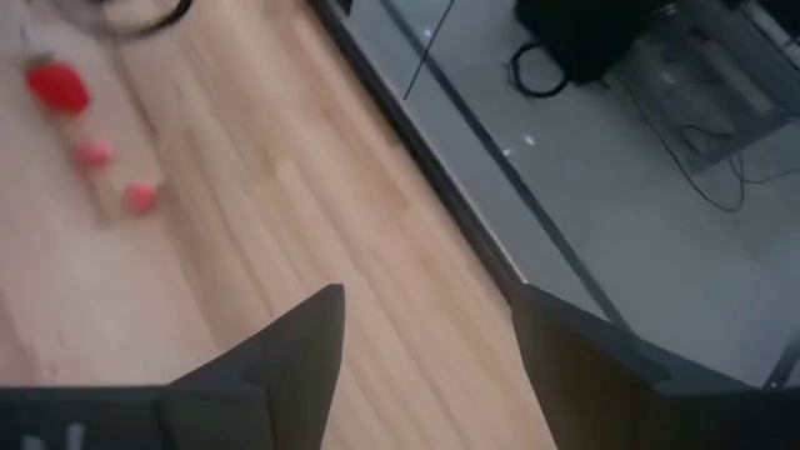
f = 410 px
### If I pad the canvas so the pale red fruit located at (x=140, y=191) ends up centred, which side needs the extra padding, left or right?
Left.

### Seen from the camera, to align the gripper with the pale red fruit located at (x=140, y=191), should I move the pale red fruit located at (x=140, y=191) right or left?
Right.

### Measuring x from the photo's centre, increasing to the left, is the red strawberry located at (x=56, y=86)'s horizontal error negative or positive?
Positive.

